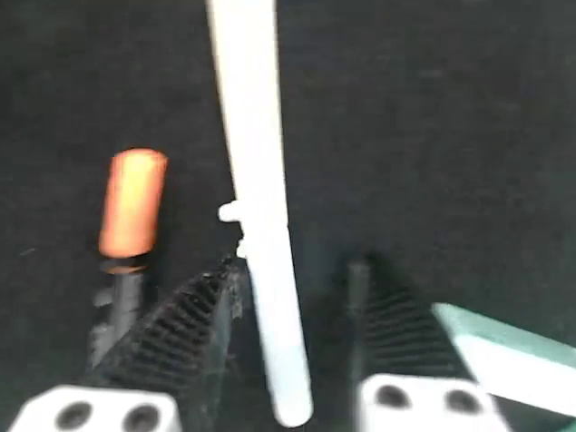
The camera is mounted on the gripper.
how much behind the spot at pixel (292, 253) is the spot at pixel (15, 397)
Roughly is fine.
2 cm
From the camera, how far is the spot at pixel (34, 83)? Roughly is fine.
10 cm
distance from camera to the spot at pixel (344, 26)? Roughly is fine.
10 cm
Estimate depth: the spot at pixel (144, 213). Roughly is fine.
11 cm
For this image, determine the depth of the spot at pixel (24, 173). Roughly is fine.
11 cm
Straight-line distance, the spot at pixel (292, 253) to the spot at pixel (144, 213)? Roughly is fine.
4 cm
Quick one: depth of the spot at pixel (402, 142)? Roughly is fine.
11 cm
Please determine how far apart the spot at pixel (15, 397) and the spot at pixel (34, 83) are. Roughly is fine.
11 cm
